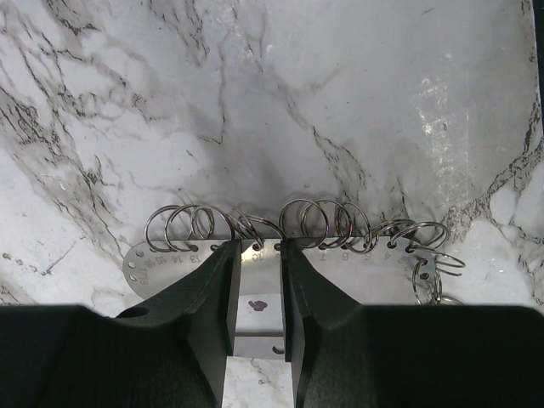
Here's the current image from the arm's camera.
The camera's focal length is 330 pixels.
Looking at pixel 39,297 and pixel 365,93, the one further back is pixel 39,297.
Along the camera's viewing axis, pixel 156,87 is 5.4 in out.
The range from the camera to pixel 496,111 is 4.9 in.
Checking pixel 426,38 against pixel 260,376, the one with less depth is pixel 426,38.
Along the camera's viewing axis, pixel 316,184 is 5.7 in out.
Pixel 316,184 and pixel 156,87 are 3.1 in apart.
